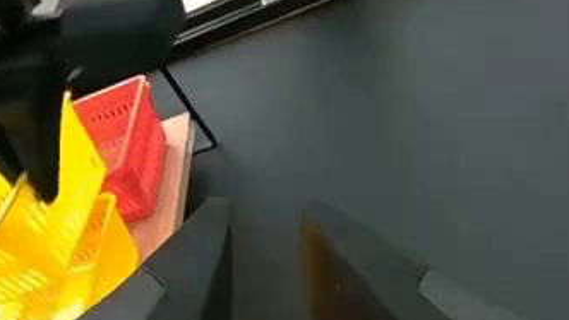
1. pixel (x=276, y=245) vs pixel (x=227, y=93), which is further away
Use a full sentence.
Out of pixel (x=276, y=245) and pixel (x=227, y=93), the one further from the camera is pixel (x=227, y=93).
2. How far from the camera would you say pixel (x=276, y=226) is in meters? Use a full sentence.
Seen from the camera, pixel (x=276, y=226) lies at a depth of 0.441 meters.
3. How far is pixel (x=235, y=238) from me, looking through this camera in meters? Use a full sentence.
Pixel (x=235, y=238) lies at roughly 0.448 meters from the camera.
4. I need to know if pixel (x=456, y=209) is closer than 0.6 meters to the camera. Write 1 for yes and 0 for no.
1
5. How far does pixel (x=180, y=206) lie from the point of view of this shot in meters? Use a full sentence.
The photo places pixel (x=180, y=206) at a depth of 0.447 meters.
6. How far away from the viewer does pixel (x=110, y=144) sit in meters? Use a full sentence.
Pixel (x=110, y=144) lies at roughly 0.503 meters from the camera.
